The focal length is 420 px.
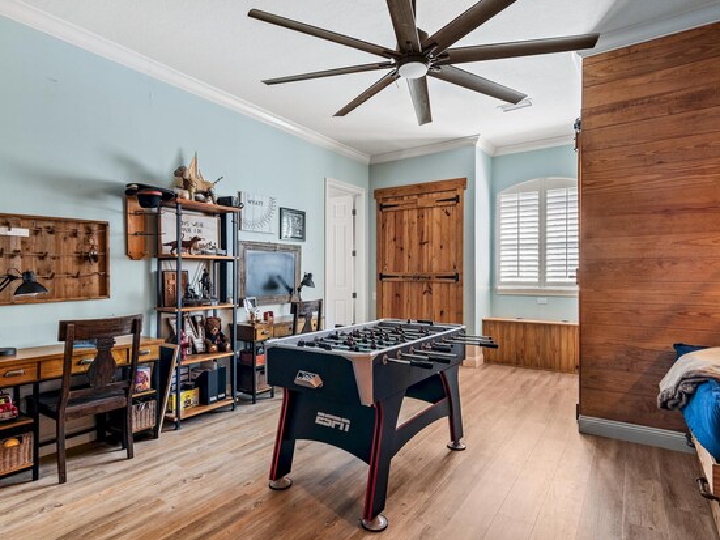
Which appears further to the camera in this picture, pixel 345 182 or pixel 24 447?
pixel 345 182

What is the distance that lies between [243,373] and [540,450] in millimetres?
2727

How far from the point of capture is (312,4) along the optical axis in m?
2.79

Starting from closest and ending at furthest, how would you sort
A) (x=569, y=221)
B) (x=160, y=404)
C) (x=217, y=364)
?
(x=160, y=404), (x=217, y=364), (x=569, y=221)

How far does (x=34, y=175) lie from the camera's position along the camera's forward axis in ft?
9.39

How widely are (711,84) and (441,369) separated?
2.65m

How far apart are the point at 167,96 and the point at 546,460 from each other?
4198 mm

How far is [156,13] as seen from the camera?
2.85 m

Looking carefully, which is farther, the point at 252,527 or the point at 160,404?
the point at 160,404

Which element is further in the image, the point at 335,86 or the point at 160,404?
the point at 335,86

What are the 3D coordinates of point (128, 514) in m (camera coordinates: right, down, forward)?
(-1.21, 1.27, 2.16)

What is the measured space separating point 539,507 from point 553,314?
150 inches

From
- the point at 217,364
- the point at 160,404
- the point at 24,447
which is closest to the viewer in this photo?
the point at 24,447

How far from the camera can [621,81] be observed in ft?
10.3

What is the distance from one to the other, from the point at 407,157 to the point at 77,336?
15.8ft

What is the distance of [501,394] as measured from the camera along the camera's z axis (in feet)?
14.3

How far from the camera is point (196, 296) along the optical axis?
3716mm

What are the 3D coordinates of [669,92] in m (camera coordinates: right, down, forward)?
(2.19, -1.26, 2.95)

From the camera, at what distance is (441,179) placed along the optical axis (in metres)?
5.82

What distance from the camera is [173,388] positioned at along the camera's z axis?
3412mm

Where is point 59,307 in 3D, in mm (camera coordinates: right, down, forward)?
(-2173, 273, 2983)

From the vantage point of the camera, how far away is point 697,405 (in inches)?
78.5

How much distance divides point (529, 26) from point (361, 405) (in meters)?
2.89
